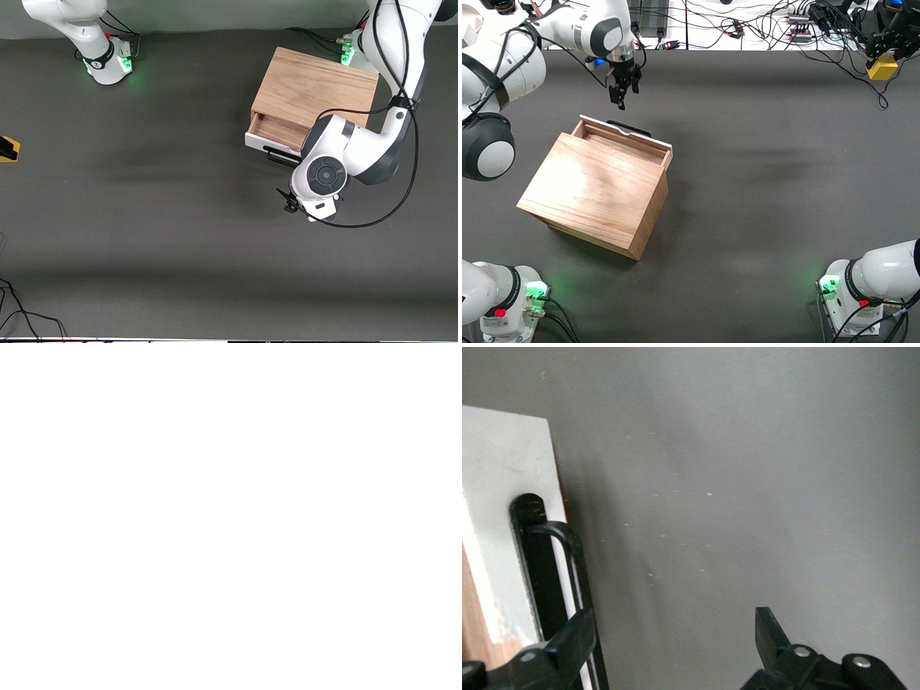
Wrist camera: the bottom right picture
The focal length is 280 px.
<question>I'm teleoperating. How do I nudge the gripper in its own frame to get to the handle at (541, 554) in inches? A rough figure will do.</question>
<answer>4 in to the left, 1 in up and 1 in forward</answer>
